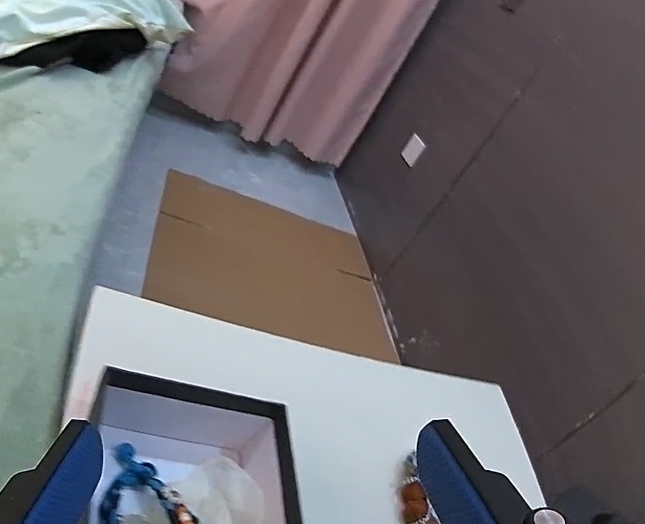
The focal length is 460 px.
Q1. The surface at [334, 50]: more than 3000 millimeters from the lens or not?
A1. no

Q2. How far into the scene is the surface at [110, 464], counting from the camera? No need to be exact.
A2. 219 millimeters

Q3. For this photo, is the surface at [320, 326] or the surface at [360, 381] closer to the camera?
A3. the surface at [360, 381]

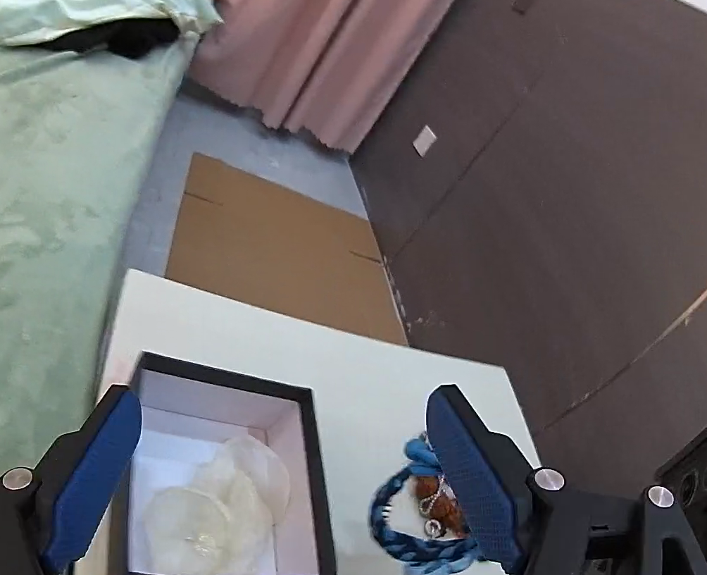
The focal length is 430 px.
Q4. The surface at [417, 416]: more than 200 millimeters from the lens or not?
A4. yes

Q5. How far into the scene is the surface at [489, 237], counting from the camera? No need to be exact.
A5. 1077 millimeters

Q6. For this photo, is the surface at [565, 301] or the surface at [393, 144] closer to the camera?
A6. the surface at [565, 301]

